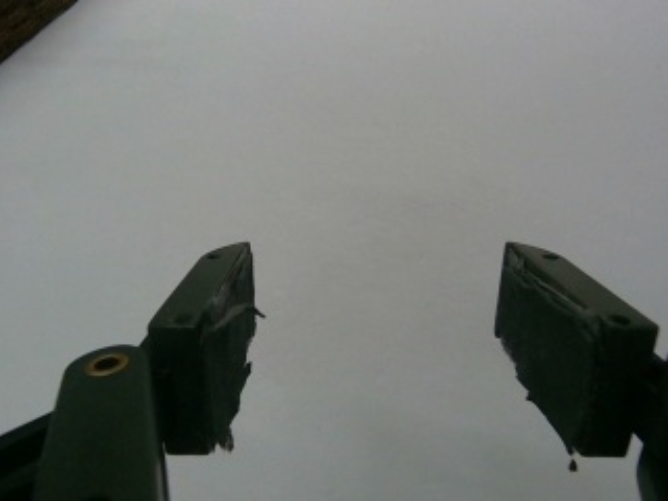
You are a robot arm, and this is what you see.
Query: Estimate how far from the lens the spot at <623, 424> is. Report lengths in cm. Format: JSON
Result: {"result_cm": 7.2}
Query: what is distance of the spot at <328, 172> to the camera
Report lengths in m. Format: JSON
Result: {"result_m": 0.239}
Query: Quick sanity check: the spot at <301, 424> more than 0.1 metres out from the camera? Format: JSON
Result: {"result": true}
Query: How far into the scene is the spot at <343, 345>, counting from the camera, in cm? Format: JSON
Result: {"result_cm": 18.3}
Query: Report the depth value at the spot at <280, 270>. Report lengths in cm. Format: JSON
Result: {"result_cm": 21.1}
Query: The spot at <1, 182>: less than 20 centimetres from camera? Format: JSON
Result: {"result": false}
